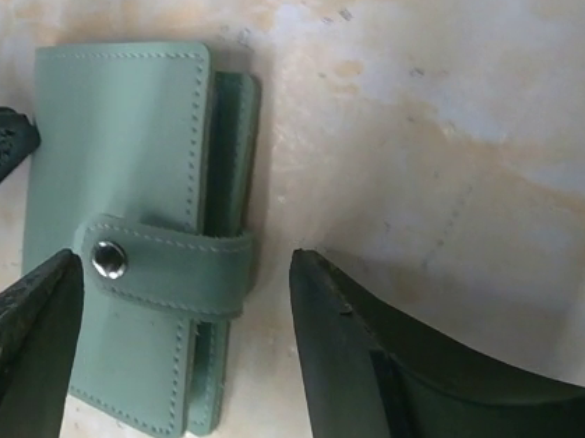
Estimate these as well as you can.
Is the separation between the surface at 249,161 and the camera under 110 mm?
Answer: No.
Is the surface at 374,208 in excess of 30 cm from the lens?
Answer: No.
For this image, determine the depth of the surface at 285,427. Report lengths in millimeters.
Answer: Somewhere near 166 mm.
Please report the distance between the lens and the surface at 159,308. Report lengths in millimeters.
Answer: Roughly 155 mm.
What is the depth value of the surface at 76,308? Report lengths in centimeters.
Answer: Approximately 13.7 cm.
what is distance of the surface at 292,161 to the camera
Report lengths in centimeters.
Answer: The depth is 15.4 cm.
